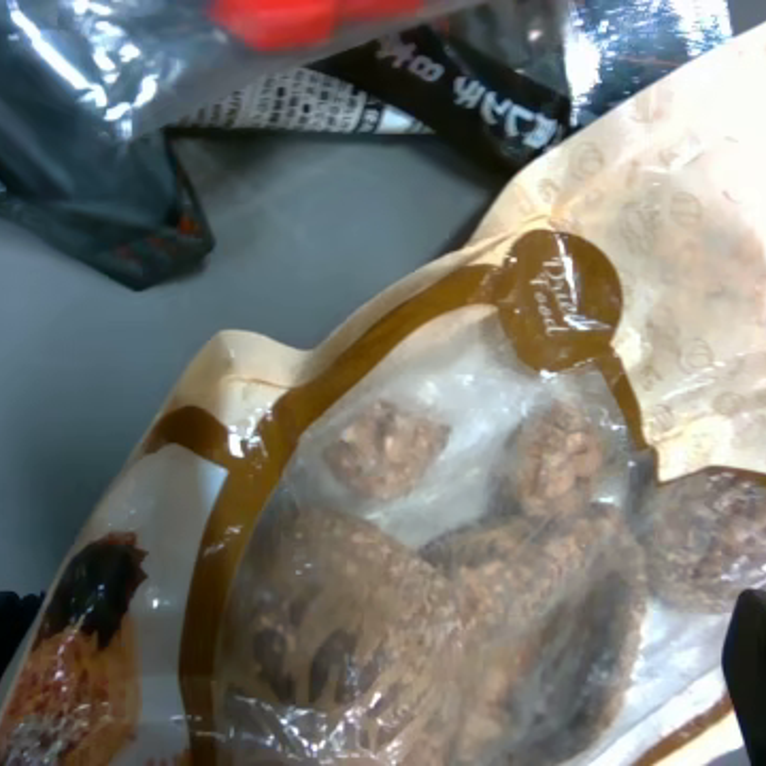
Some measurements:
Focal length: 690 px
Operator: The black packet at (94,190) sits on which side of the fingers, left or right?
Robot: Left
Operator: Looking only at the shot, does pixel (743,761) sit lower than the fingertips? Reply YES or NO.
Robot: YES
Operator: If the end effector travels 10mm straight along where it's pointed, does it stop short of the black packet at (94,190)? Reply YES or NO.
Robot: YES
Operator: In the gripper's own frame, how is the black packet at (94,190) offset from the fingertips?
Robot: Left: 39mm, up: 55mm, forward: 26mm
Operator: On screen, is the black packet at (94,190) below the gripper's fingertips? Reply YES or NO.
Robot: NO
